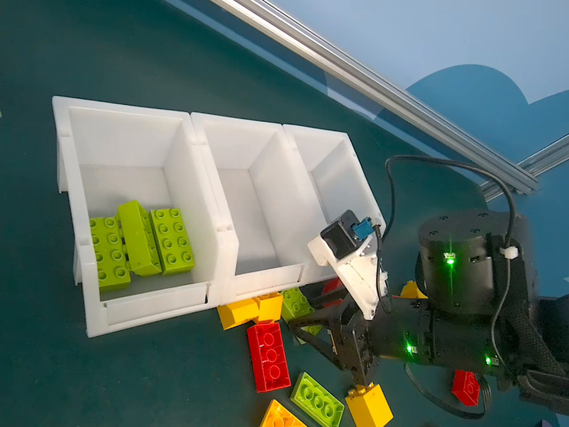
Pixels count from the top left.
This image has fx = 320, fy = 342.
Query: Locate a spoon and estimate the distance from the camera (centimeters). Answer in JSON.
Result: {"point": null, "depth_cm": null}
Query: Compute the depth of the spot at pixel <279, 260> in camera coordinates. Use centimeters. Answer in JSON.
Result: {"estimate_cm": 40.9}
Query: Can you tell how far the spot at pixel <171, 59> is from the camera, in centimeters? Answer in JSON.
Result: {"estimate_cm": 46.0}
